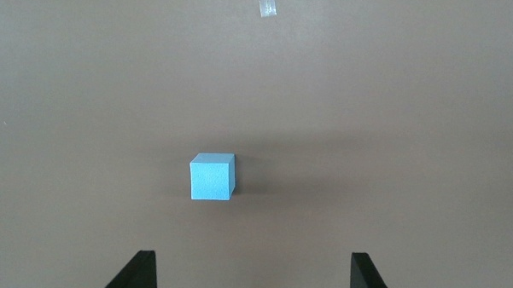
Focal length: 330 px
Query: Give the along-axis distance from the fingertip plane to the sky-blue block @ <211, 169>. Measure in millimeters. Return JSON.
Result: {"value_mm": 337}
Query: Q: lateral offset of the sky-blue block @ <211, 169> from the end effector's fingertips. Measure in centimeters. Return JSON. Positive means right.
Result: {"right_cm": -8.8}
